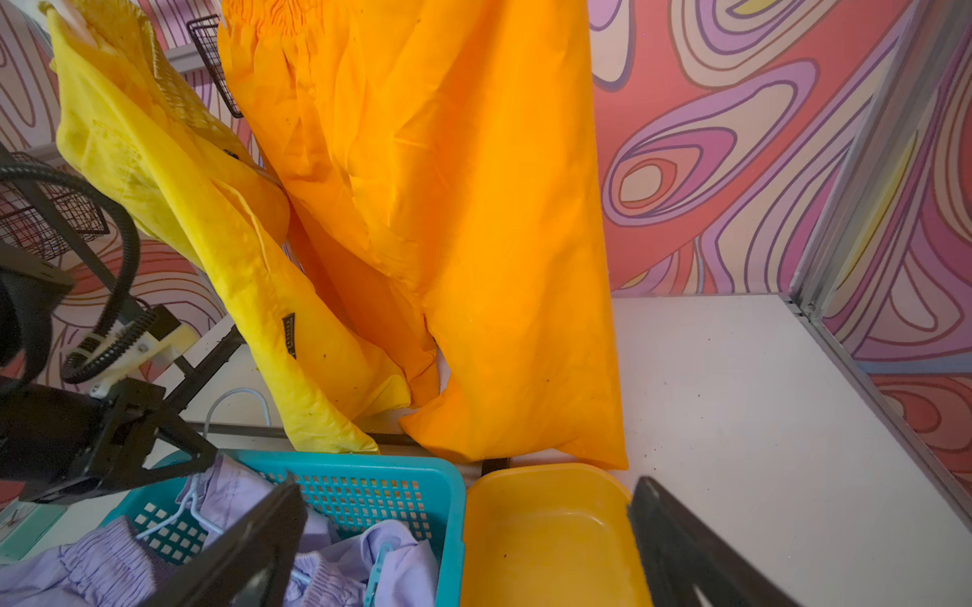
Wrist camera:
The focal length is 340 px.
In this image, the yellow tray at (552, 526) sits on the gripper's right.
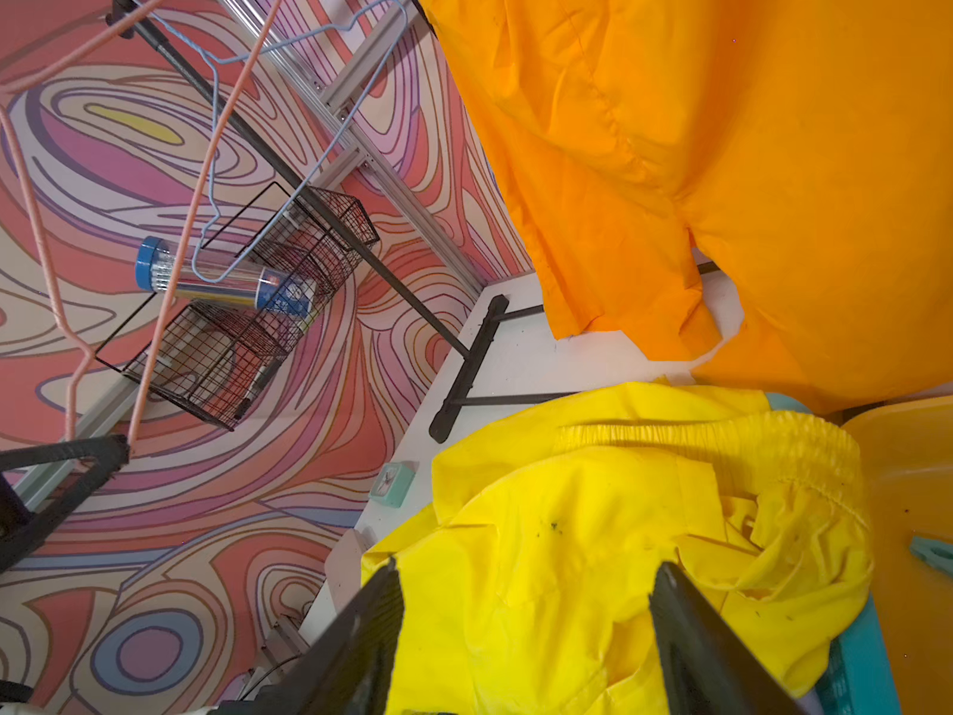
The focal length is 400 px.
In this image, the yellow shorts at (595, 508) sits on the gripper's right.
